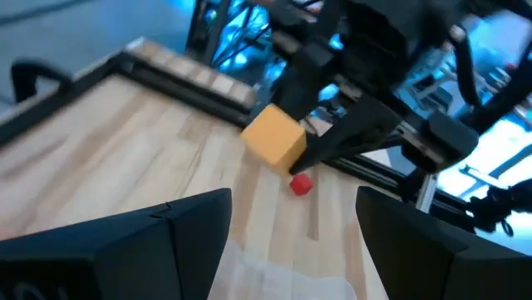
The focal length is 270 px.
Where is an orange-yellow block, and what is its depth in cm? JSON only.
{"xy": [274, 137], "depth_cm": 16.9}
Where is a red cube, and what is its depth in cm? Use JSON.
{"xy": [302, 182], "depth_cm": 51.7}
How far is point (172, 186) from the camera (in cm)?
43.2
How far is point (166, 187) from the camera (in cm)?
42.6
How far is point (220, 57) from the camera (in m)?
2.384
